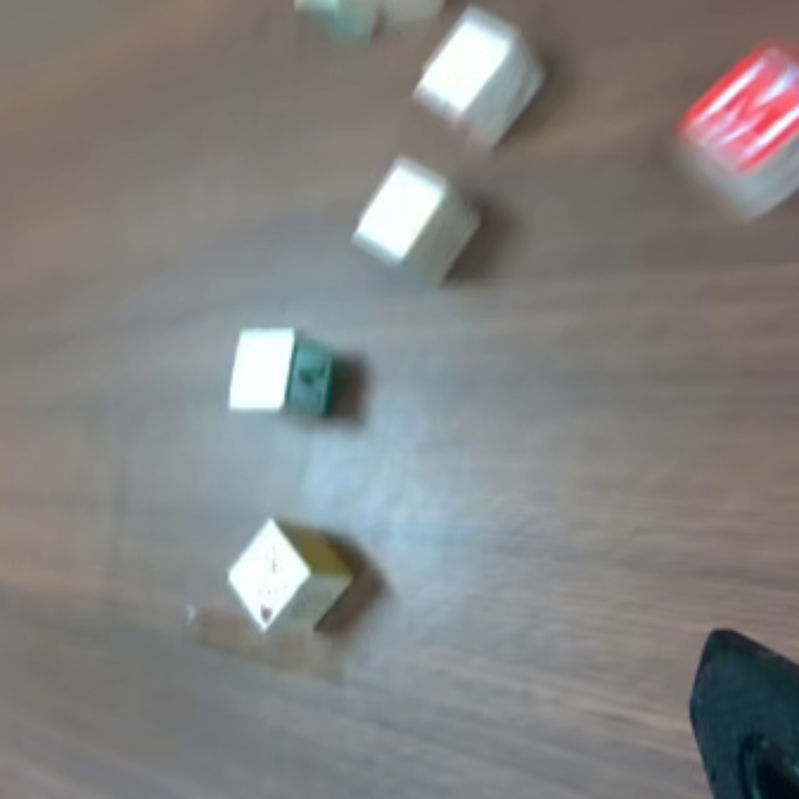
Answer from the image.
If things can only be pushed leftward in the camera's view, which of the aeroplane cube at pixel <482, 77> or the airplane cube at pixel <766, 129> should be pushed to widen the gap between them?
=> the aeroplane cube
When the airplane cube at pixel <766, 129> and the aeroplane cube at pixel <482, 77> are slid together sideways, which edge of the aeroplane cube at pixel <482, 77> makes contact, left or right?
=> right
